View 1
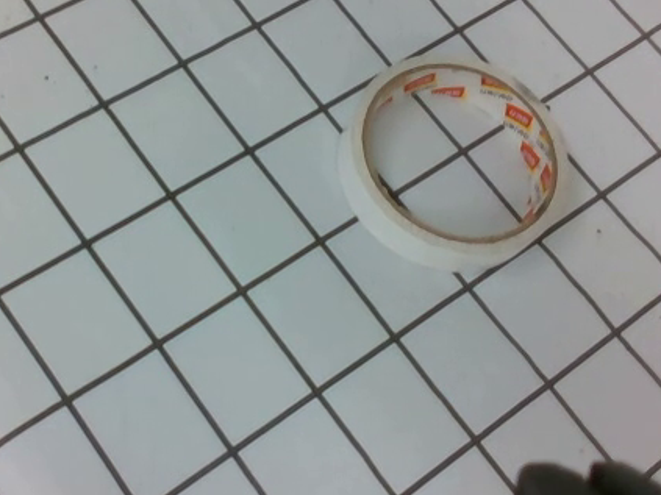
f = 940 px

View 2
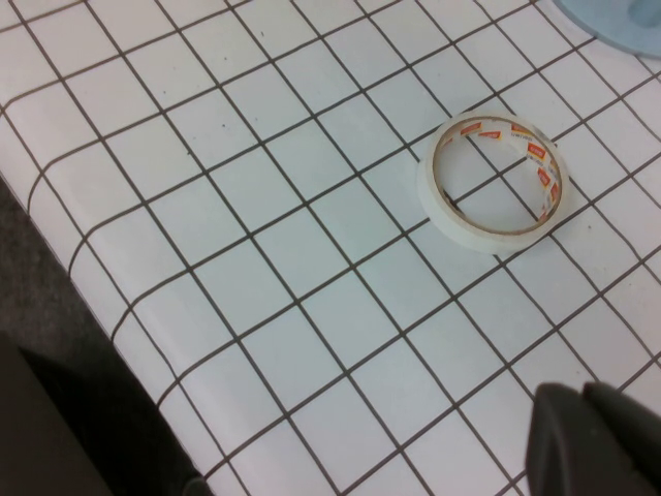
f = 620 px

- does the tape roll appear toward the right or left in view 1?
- Right.
